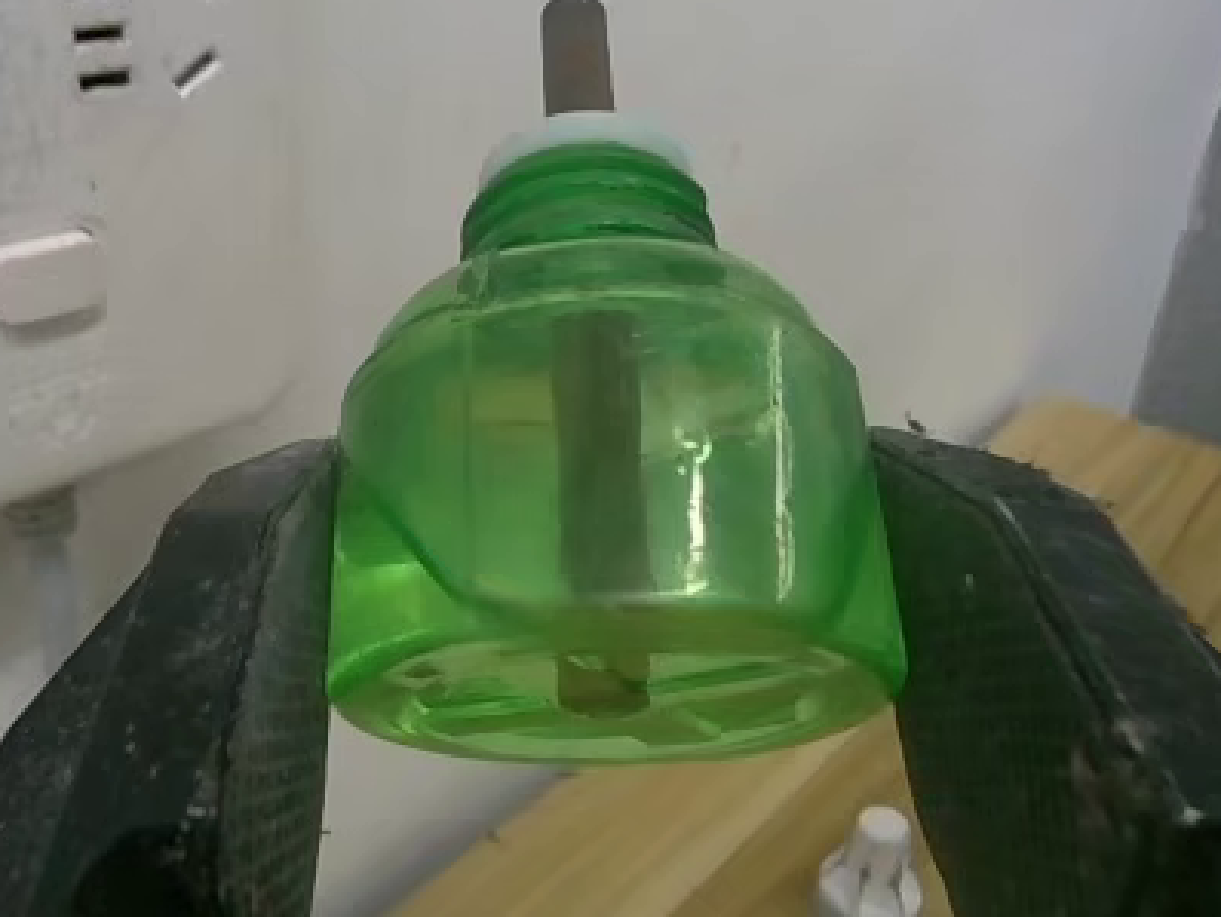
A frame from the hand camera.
For someone facing the camera, would it be right to tell them the small white cap near column 863, row 915 is on their left compared to the bottle near column 612, row 547?
Yes
Which side of the photo is the small white cap near column 863, row 915 not on, left or right?
Left
If a cord tied at the lens exactly reached the small white cap near column 863, row 915, would it be too short for the bottle near column 612, row 547?
No
